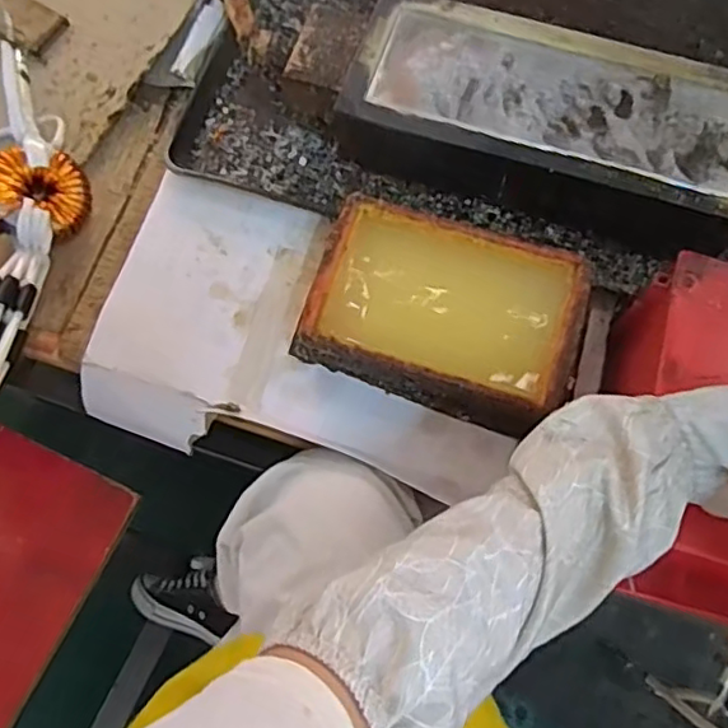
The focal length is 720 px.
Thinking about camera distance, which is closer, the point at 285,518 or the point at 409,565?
the point at 409,565

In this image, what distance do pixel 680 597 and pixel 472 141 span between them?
14.32 inches

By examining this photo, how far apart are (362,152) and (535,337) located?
0.791 ft

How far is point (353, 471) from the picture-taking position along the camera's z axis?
528mm

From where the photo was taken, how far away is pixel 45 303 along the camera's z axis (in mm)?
635

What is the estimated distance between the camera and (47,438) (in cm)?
138.0

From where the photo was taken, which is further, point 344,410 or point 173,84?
point 173,84

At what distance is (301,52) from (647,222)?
0.330 m

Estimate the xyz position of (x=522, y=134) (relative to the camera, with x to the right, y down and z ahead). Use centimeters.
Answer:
(12.7, -18.4, 56.9)

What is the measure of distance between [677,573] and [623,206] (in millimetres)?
311

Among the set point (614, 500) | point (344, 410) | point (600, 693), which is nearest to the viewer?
point (614, 500)

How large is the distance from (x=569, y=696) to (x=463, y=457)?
2.933 ft

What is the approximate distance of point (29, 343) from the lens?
2.060 feet

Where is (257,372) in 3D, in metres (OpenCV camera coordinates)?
(-0.087, 0.007, 0.589)

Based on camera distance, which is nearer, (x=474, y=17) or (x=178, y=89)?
(x=474, y=17)

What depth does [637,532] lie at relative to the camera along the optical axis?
38.1 cm

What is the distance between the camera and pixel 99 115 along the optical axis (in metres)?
0.692

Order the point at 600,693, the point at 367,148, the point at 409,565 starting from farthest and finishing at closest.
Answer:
the point at 600,693, the point at 367,148, the point at 409,565

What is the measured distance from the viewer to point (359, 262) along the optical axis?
551 mm

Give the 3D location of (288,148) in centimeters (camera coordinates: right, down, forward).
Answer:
(-7.0, -19.9, 65.7)

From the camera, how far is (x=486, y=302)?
1.786 feet

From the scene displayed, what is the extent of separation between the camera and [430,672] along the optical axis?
12.28 inches

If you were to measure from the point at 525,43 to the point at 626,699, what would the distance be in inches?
43.51
